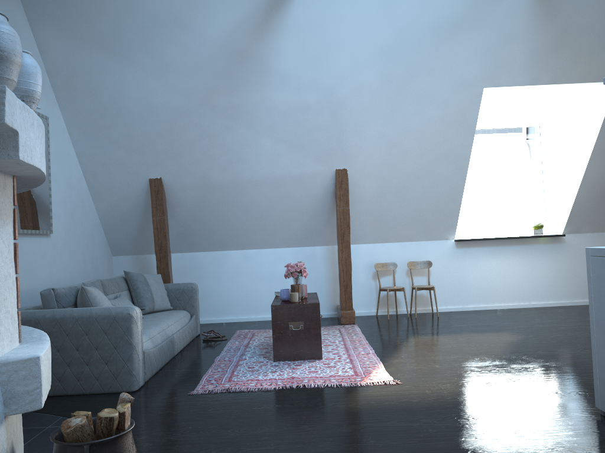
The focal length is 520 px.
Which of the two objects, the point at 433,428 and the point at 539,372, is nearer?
the point at 433,428

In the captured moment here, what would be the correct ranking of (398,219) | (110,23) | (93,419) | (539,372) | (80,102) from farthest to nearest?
(398,219) > (80,102) > (110,23) > (539,372) > (93,419)

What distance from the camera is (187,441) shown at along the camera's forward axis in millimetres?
2779

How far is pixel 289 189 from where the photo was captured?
21.0 feet

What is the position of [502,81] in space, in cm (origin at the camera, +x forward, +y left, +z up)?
(560, -214, 155)

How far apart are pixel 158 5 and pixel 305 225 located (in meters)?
3.08

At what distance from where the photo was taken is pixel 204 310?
6972 millimetres

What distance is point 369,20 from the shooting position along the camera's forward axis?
16.9ft

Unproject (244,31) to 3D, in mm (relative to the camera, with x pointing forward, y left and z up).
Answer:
(5181, 575, 1931)

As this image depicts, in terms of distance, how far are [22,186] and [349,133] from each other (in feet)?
13.0

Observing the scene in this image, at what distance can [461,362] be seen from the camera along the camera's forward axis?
13.7ft

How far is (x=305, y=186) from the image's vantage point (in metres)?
6.38

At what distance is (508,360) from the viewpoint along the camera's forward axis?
4194mm

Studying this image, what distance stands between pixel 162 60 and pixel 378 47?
2.20m

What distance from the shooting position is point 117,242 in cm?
684

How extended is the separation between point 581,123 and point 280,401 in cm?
522

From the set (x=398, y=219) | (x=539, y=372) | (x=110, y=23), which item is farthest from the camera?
(x=398, y=219)

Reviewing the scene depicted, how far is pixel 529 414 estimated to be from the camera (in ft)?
9.61

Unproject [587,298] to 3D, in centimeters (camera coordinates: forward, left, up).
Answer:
(698, -380, -96)

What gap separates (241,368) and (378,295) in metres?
2.90

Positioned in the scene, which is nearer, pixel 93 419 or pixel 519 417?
pixel 93 419

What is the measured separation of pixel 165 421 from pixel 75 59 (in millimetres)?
3887
